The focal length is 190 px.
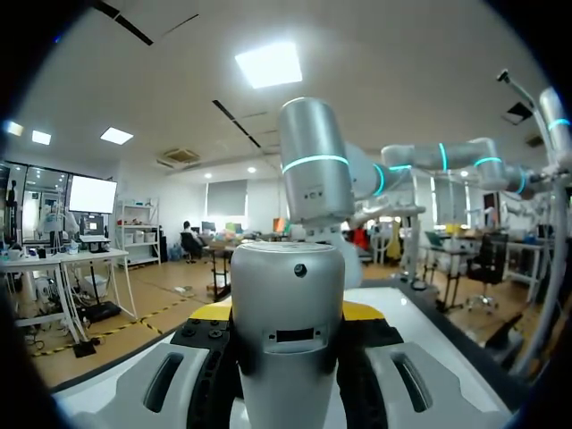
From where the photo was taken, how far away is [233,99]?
6.676 ft

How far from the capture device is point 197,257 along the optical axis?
490.7 cm

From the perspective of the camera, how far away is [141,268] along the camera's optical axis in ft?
10.289

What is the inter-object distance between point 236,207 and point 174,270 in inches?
93.59

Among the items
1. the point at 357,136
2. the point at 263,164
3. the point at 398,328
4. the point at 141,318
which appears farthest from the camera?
the point at 263,164

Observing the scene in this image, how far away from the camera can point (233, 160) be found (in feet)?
13.752

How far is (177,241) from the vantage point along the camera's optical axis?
479.4cm

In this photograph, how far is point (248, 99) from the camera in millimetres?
2085

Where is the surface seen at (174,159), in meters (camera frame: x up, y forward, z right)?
(1.480, 3.784, -2.787)

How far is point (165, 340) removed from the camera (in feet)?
0.879

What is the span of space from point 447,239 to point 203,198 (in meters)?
7.125

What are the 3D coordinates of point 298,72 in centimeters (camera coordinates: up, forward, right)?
(157.1, 155.8, 8.1)

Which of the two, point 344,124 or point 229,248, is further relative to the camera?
point 344,124

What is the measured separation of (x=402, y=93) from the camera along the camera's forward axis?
5.550 feet

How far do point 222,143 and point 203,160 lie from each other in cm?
111.9

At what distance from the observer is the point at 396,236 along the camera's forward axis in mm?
3739

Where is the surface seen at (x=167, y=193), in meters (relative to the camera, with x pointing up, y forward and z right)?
(0.779, 4.541, -3.493)

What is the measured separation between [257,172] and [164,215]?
114.16 inches

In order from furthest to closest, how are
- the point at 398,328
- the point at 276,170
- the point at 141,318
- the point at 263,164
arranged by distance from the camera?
the point at 276,170
the point at 263,164
the point at 141,318
the point at 398,328

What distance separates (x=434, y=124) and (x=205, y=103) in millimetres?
3556

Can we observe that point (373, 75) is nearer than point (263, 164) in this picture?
Yes

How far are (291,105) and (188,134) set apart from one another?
339.3 cm

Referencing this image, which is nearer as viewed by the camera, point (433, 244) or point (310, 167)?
point (310, 167)
